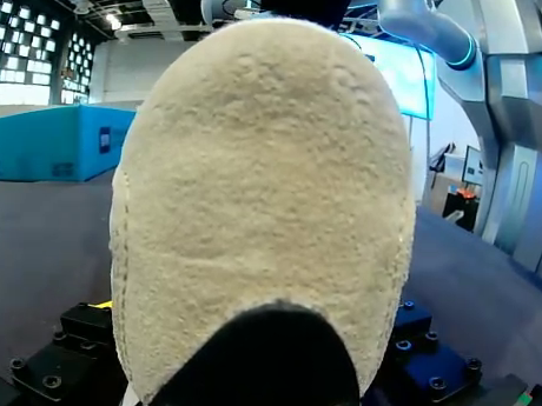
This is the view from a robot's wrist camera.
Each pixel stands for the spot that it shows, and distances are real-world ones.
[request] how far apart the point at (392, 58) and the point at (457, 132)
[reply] 1.43 m
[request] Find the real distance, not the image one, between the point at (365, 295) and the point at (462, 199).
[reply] 2.69 m
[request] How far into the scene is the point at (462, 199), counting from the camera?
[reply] 1.95 m
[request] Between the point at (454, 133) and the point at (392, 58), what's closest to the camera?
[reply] the point at (392, 58)
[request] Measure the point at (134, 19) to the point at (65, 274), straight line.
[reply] 6.76 m
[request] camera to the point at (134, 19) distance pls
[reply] 4.13 m
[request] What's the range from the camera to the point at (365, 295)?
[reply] 0.05 m
